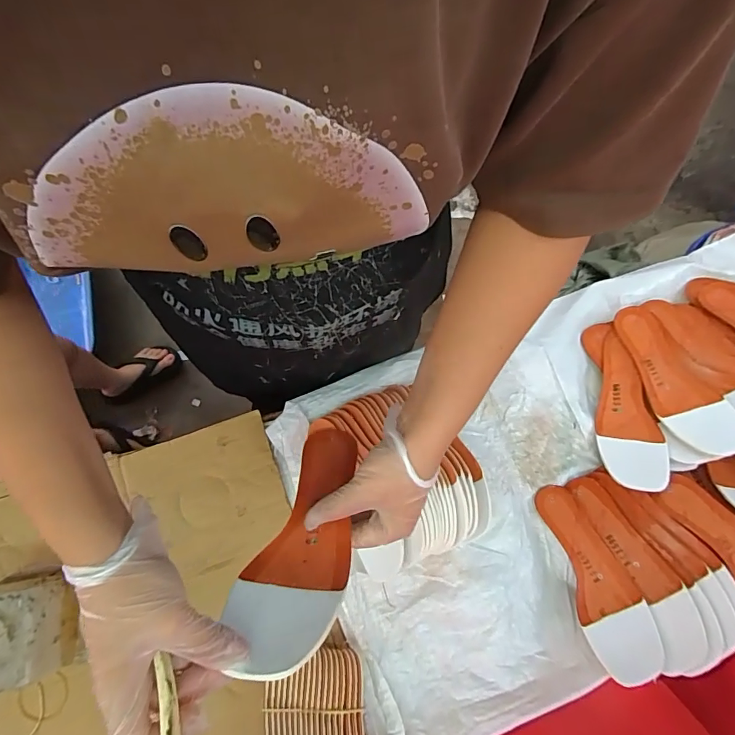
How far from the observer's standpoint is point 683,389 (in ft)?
2.183

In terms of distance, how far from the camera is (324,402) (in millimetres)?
656

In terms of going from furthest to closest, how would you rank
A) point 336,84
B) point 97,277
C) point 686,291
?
point 97,277
point 686,291
point 336,84

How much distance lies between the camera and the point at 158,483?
614 mm

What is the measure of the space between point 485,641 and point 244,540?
353 mm

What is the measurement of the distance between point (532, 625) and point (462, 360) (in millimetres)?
457

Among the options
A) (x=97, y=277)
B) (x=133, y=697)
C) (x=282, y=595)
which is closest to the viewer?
(x=133, y=697)

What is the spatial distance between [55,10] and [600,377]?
734mm

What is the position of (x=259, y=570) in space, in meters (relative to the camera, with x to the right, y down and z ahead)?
(-0.086, 0.162, 0.337)

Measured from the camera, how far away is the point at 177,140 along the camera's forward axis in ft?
0.615

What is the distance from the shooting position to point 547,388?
0.700 metres

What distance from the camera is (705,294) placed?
2.450ft

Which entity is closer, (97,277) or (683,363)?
(683,363)

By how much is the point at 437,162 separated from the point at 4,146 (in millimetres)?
180

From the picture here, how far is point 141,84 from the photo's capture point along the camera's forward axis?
0.565ft

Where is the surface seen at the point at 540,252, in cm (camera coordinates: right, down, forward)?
(12.4, -8.2, 33.0)

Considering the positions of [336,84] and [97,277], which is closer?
[336,84]

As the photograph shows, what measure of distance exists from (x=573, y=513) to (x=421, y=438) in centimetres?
40.8

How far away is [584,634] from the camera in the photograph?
1.808 feet

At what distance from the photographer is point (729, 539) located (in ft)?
1.825

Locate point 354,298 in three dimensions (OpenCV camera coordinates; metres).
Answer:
(-0.013, -0.060, 0.391)

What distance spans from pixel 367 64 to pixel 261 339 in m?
0.298
